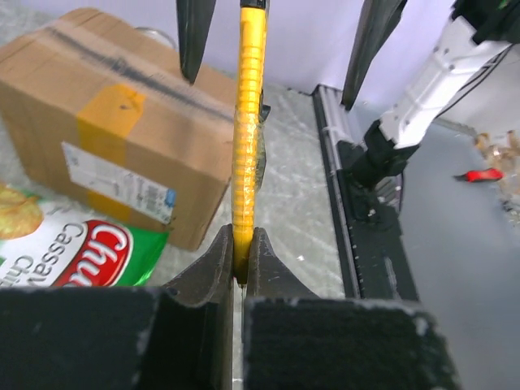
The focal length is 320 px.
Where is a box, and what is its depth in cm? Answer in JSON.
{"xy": [109, 127], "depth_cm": 29.5}
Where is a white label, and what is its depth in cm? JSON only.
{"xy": [91, 172], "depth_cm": 36.1}
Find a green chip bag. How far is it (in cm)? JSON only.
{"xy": [53, 245], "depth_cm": 31.4}
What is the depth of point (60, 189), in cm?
41.8
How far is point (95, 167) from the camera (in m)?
0.351
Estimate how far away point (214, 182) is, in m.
0.312
